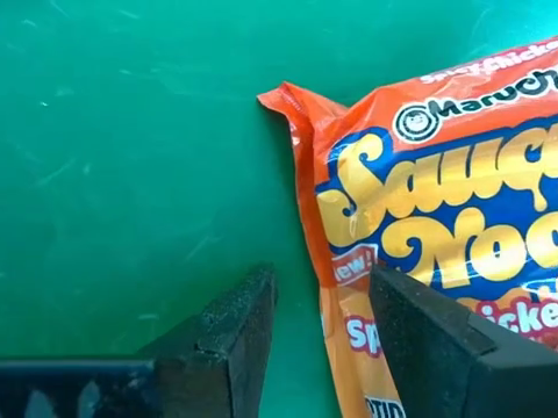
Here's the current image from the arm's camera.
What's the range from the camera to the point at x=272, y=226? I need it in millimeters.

103

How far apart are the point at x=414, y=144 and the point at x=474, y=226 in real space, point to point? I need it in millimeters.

28

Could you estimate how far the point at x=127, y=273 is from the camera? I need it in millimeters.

88

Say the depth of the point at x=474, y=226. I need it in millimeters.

99

